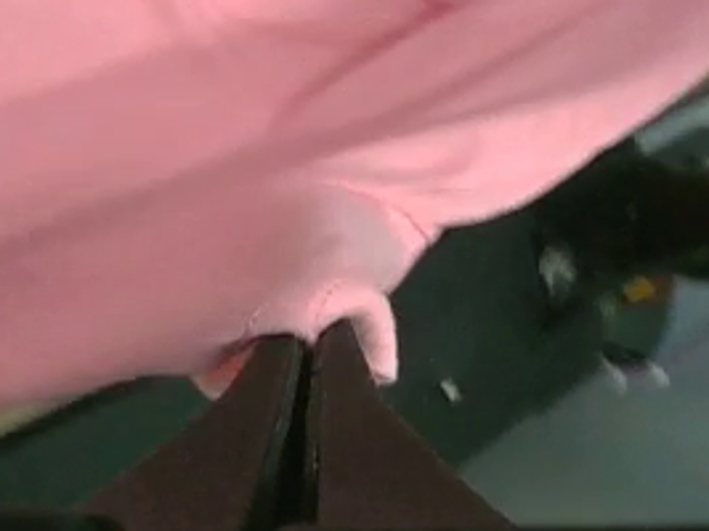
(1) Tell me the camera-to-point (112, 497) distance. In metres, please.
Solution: Somewhere near 0.084 m.
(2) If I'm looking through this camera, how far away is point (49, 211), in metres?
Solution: 0.333 m or so.
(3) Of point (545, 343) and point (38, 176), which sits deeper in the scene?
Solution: That would be point (545, 343).
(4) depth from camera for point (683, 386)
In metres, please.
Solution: Close to 0.702 m.
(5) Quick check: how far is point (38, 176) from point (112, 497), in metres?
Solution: Straight line: 0.266 m.
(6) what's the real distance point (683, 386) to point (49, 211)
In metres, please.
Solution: Best guess: 0.497 m.
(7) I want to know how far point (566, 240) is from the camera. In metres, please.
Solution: That's 0.563 m.
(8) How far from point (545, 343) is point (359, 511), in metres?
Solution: Best guess: 0.501 m.
